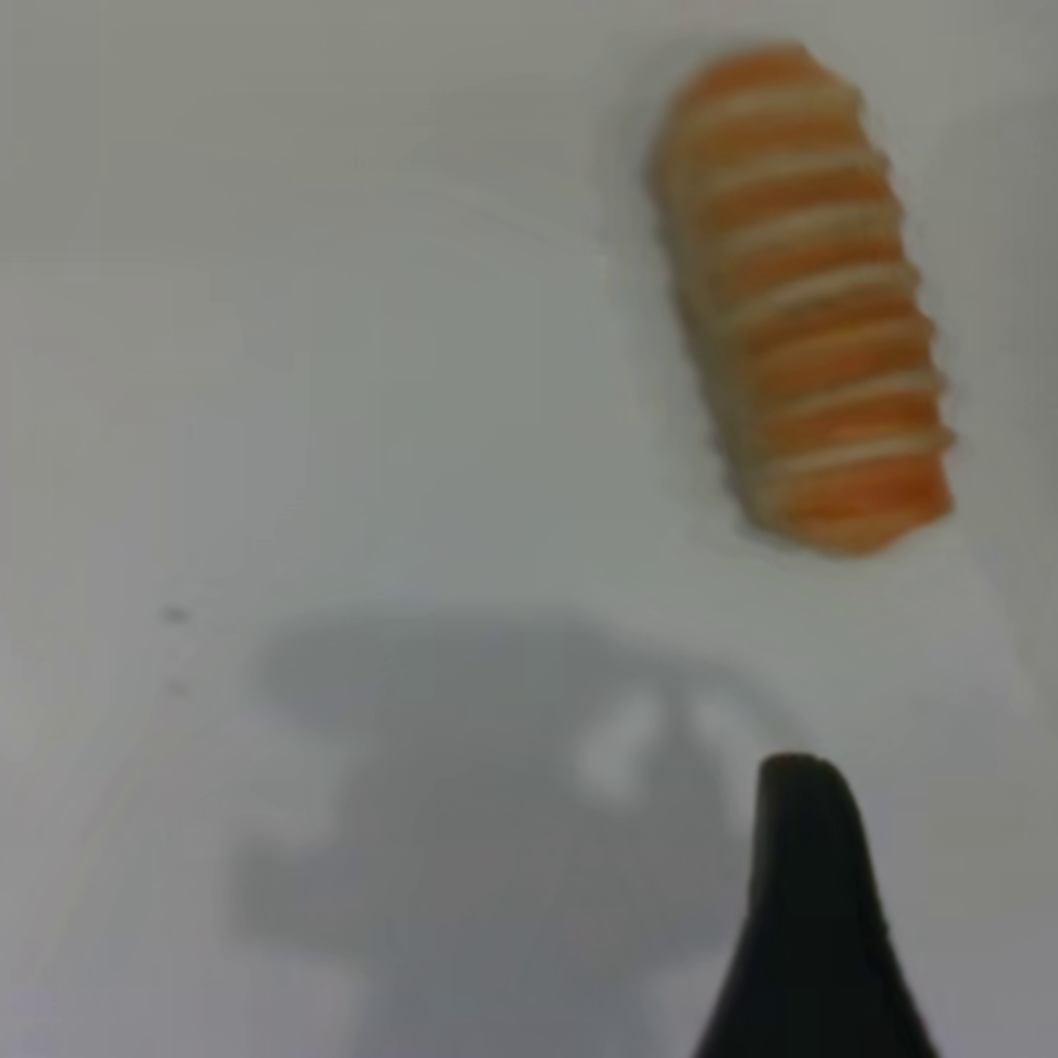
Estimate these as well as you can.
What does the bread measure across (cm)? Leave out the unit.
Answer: 6.8
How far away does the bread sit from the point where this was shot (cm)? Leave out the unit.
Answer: 36.6
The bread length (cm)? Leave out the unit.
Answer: 14.8
